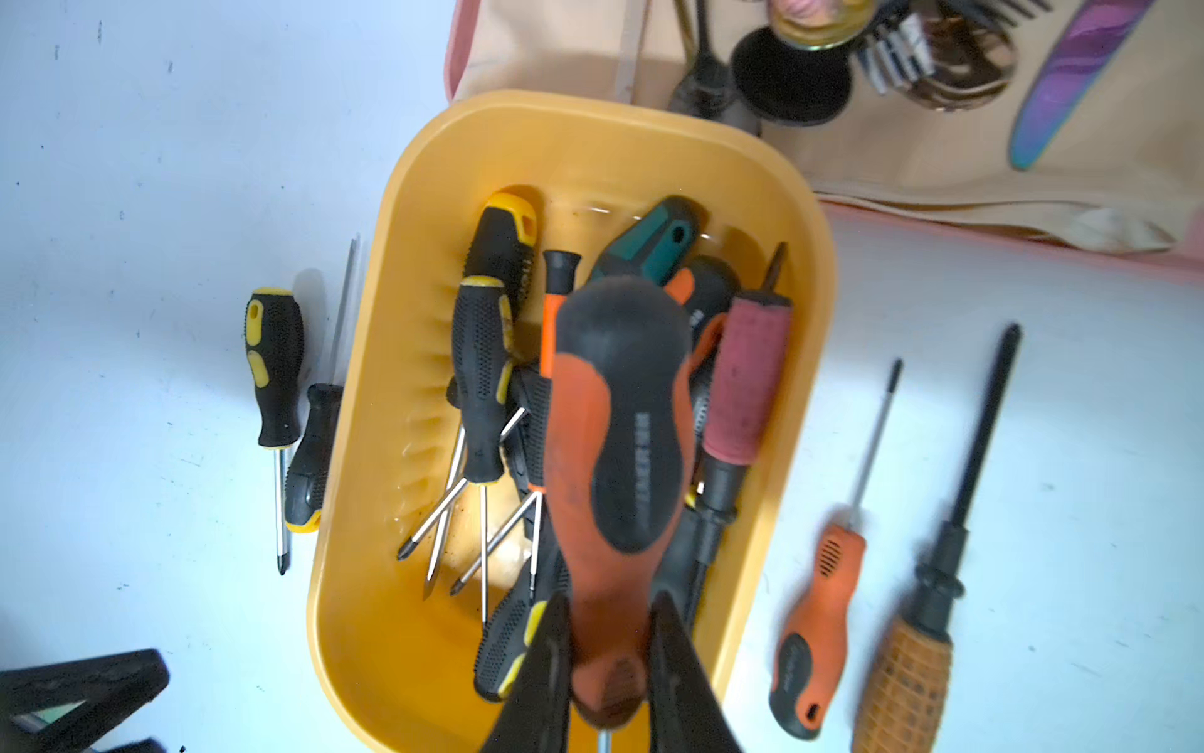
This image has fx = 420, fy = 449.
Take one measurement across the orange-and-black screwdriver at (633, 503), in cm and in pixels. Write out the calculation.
Physical size: about 2.3 cm
Edges: (548, 496), (681, 508)
Size in pixels = sqrt((681 - 548)^2 + (508 - 496)^2) = 134 px
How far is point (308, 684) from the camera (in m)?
0.254
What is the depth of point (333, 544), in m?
0.168
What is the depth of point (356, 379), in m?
0.162
